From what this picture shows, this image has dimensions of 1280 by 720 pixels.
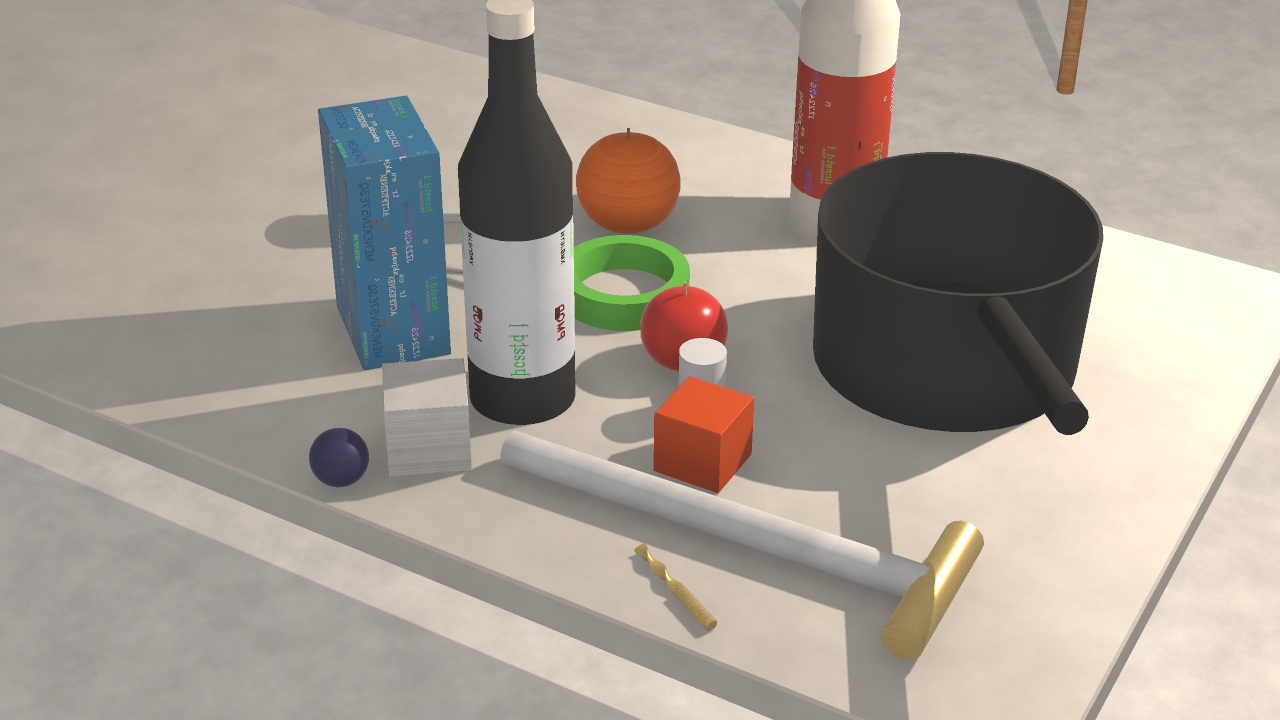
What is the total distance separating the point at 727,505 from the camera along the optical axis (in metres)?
1.248

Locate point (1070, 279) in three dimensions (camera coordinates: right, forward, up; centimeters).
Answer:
(29.1, 131.0, 5.4)

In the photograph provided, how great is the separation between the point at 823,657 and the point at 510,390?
1.015 ft

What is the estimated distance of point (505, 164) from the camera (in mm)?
1251

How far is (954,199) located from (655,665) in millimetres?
474

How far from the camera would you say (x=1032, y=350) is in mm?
1208

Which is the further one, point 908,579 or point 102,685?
point 102,685

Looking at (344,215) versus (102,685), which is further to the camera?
(102,685)

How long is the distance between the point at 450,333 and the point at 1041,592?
19.22 inches

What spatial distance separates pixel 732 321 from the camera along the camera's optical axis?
1470mm

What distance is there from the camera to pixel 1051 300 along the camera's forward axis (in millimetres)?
1309

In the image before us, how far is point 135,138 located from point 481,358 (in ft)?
1.735

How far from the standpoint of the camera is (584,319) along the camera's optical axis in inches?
57.66

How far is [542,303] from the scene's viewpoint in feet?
4.290

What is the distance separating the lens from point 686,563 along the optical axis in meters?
1.240

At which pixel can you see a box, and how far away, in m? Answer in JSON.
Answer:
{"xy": [386, 230], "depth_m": 1.354}

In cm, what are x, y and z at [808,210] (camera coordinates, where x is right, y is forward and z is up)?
(13.5, 155.5, 12.0)

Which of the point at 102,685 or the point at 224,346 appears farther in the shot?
the point at 102,685
